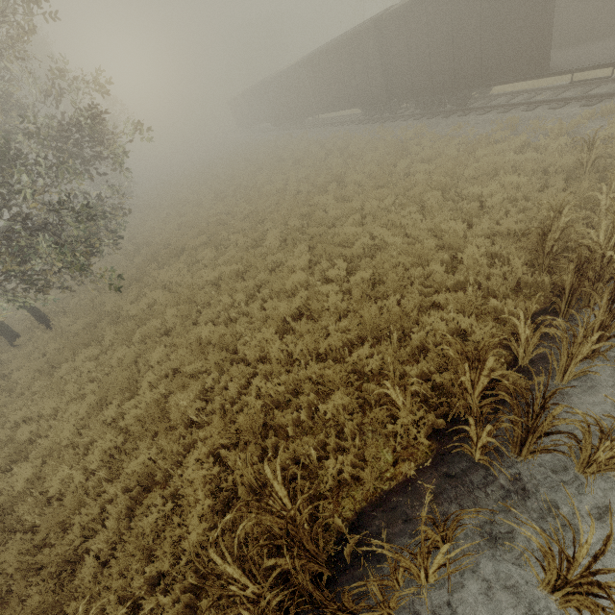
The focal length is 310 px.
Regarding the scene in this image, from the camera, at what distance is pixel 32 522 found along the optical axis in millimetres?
5762

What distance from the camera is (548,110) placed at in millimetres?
11109

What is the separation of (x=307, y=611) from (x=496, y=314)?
217 inches

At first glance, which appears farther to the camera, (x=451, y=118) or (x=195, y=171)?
(x=195, y=171)

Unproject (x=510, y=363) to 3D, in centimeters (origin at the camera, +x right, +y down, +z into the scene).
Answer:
(337, 93, 510)

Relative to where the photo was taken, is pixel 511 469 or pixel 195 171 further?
pixel 195 171

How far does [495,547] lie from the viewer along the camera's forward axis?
359 centimetres

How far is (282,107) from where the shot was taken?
29781mm

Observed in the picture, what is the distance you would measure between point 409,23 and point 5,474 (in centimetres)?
2137

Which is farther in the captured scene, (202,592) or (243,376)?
(243,376)

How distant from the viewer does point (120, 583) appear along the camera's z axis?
13.7 feet

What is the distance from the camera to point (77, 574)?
181 inches

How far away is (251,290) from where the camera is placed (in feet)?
31.3

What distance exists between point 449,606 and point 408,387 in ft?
7.74

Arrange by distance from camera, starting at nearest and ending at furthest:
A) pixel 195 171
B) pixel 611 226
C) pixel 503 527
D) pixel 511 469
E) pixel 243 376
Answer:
pixel 503 527
pixel 511 469
pixel 611 226
pixel 243 376
pixel 195 171

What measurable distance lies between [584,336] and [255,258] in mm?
9469

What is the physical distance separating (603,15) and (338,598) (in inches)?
731

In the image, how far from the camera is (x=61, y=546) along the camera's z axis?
496 centimetres

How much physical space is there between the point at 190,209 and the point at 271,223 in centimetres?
1067

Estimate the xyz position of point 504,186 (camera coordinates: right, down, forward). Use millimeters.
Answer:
(5524, -3373, 8602)

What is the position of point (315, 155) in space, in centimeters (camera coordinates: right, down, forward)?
(55, -1032, 2084)

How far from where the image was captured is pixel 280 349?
7.09 meters

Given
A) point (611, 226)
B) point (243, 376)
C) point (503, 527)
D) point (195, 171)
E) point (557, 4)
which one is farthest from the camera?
point (195, 171)
